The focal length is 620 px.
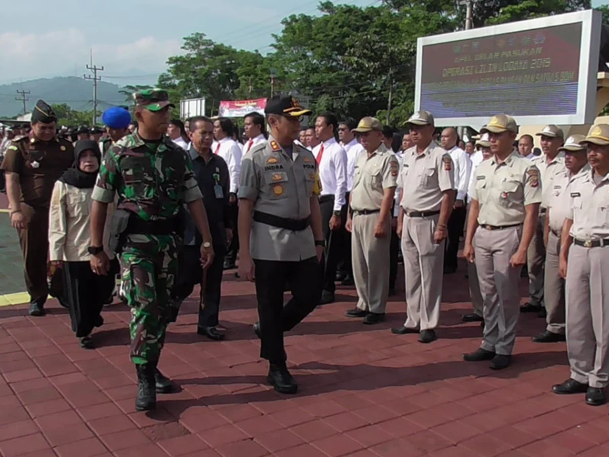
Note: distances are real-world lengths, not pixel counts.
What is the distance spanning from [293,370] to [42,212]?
2.91 m

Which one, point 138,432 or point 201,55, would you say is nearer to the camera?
point 138,432

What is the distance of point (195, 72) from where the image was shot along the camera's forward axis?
63.0 m

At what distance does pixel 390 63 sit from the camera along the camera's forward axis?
32.0 metres

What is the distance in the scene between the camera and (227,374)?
4301mm

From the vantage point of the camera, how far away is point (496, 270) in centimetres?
456

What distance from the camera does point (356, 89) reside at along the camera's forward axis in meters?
34.0

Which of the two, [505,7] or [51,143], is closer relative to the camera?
[51,143]

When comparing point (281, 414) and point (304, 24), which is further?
point (304, 24)

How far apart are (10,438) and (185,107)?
42.9 metres

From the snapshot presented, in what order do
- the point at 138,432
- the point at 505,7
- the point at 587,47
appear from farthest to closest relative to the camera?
the point at 505,7, the point at 587,47, the point at 138,432

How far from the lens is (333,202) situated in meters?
6.83

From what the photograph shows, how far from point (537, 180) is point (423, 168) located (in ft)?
3.32

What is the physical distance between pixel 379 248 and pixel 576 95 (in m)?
7.71

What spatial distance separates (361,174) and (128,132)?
213 cm

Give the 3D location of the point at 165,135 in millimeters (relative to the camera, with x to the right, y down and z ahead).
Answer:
(-830, -559, 3763)

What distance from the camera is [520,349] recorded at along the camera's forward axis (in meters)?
4.97

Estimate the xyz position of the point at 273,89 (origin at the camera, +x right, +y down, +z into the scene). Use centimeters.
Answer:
(-218, -972, 4355)

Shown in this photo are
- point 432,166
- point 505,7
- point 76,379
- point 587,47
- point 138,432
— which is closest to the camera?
point 138,432

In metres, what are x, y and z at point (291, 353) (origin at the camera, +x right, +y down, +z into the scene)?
(-0.10, 0.96, 4.77)

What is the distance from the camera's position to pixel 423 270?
514 centimetres

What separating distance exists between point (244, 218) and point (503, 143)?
2.03m

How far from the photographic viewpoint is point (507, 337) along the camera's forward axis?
4.52m
